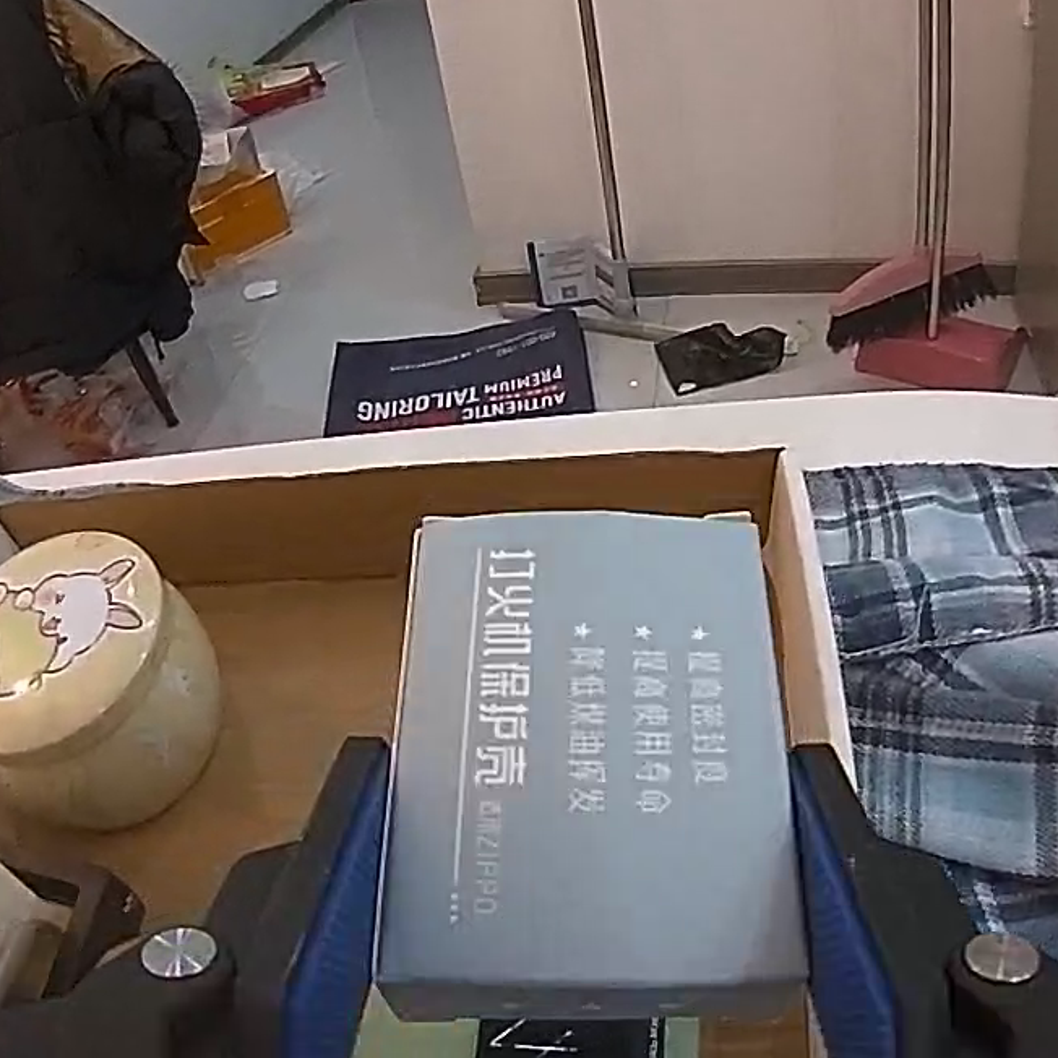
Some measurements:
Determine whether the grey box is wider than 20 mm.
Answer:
yep
